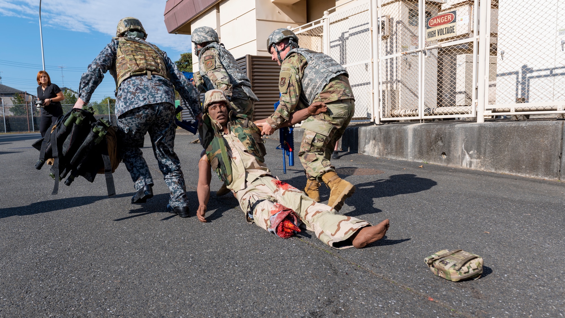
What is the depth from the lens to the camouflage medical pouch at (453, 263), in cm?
215.6
